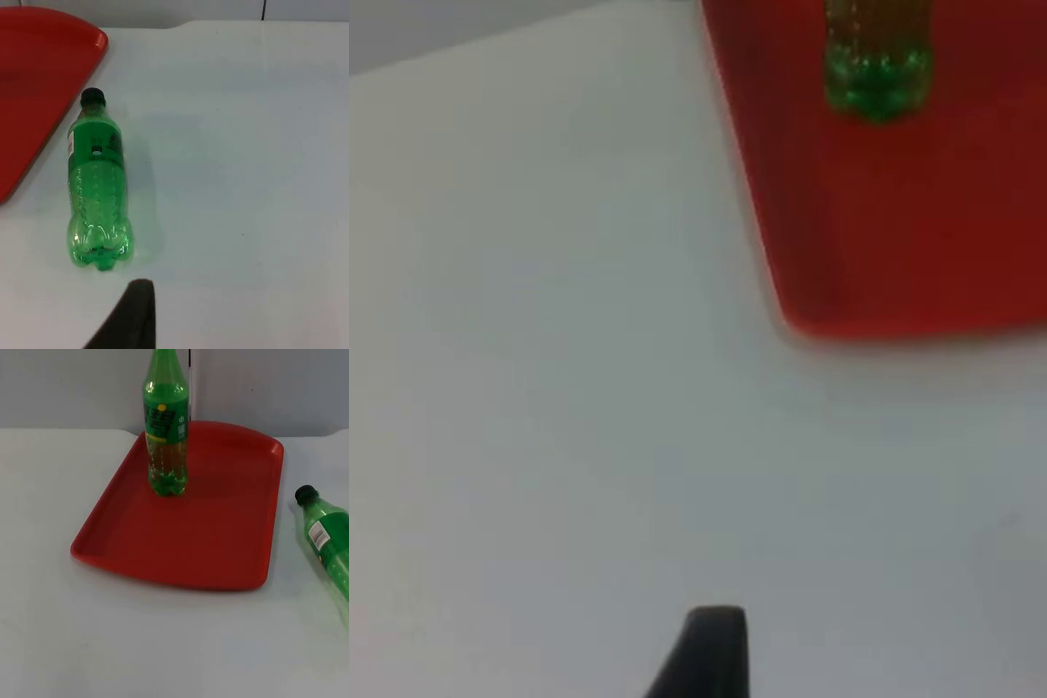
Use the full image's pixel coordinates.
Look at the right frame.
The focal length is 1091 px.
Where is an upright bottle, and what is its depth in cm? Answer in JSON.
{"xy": [874, 22], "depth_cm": 58.4}
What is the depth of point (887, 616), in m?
0.434
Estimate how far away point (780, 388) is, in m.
0.514
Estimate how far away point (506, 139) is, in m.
0.656
